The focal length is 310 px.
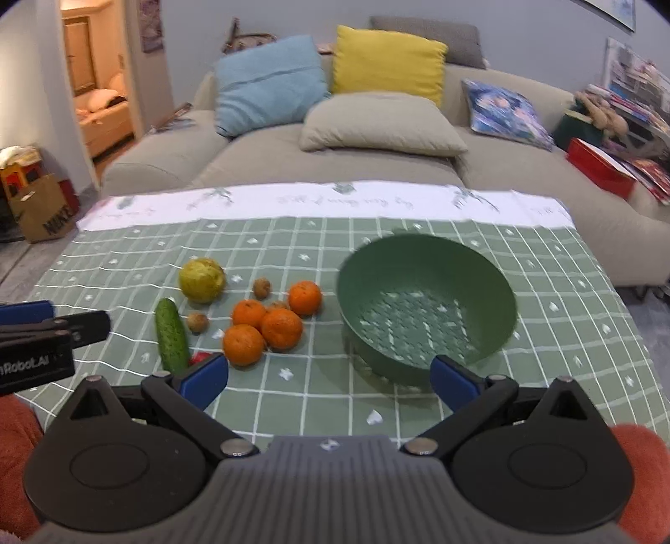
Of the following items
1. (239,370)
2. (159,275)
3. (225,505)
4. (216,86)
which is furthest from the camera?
(216,86)

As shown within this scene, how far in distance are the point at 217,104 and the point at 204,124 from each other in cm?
10.1

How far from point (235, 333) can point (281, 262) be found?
0.173 metres

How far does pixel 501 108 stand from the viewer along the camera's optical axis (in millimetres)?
906

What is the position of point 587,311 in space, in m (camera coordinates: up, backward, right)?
(-0.047, -0.374, 0.407)

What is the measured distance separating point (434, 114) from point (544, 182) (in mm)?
394

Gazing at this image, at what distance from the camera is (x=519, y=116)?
0.893 meters

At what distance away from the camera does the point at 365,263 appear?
0.372 meters

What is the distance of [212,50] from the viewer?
115.8 cm

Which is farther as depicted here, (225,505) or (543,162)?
(543,162)

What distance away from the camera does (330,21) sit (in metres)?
1.068

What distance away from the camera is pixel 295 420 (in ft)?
0.972

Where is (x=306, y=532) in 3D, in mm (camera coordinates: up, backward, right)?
(-36, -35, -4)

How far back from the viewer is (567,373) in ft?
1.003

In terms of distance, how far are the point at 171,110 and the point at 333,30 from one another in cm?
189.4

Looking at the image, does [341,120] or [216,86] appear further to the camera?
[216,86]

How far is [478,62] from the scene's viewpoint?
1.032m

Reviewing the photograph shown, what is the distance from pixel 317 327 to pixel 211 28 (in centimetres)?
157.7

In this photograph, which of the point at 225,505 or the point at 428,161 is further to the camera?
the point at 428,161

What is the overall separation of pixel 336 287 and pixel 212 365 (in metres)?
0.218

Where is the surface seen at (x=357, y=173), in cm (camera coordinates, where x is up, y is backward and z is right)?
(25.8, -71.5, 6.3)

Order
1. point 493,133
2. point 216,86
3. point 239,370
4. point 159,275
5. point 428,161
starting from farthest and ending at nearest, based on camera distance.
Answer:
point 216,86
point 493,133
point 428,161
point 159,275
point 239,370

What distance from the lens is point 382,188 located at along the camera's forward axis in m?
0.656
